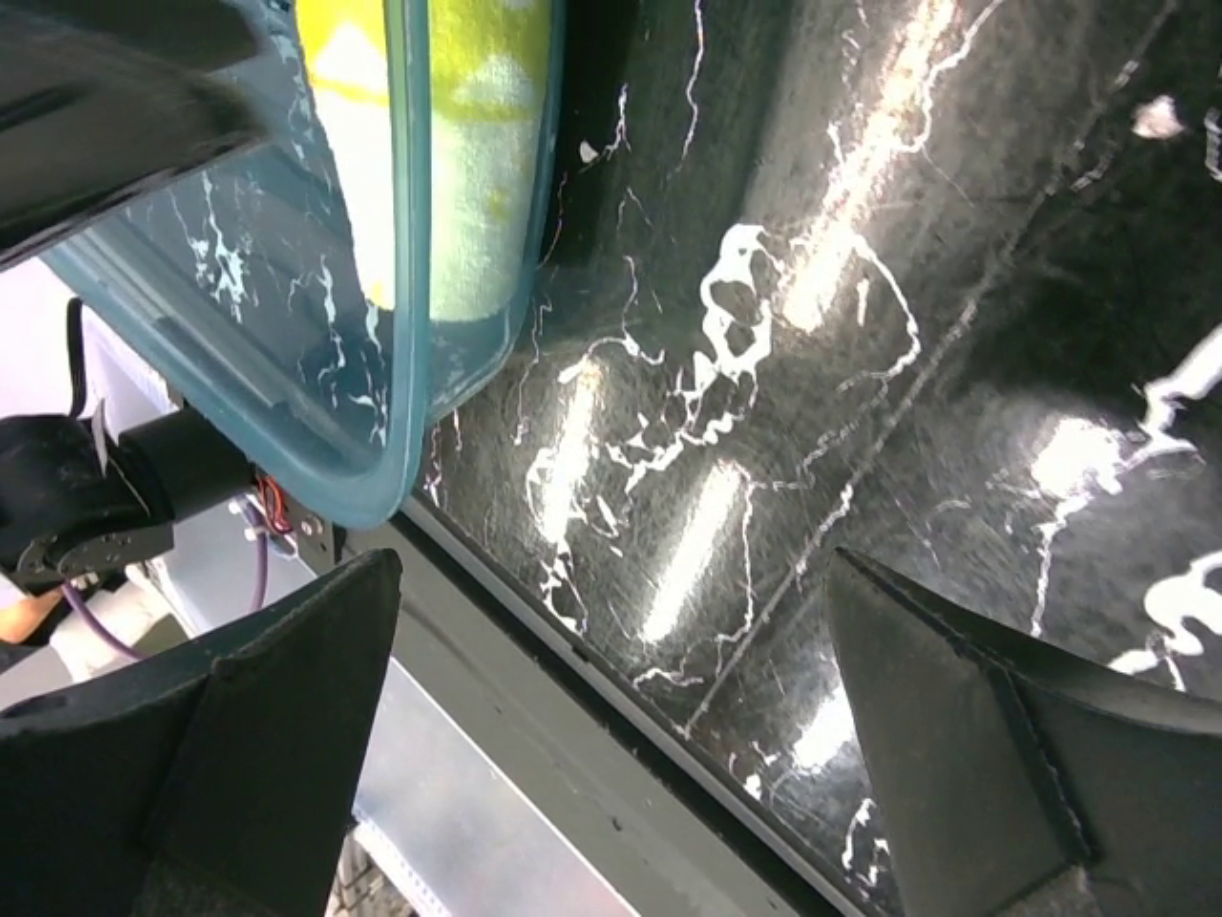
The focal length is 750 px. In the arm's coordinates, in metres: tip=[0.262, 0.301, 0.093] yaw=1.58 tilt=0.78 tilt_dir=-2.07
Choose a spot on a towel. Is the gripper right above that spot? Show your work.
Towel: pixel (489, 46)
Spot straight below the gripper: (810, 420)
Error right in the picture ~ -0.069 m
Error up in the picture ~ 0.091 m
Picture right, in the arm's axes = (cos(yaw), sin(yaw)) = (cos(1.58), sin(1.58)) = (-0.009, 1.000)
Picture up, in the arm's axes = (-sin(yaw), cos(yaw)) = (-1.000, -0.009)
Move = error right * picture right + error up * picture up = -0.069 * (-0.009, 1.000) + 0.091 * (-1.000, -0.009) = (-0.090, -0.070) m
Goal = tip + move = (0.262, 0.301) + (-0.090, -0.070) = (0.172, 0.231) m
Distance to move = sqrt((-0.090)**2 + (-0.070)**2) = 0.114 m
Lined up (within 0.02 m)? 0.114 >= 0.02, so no
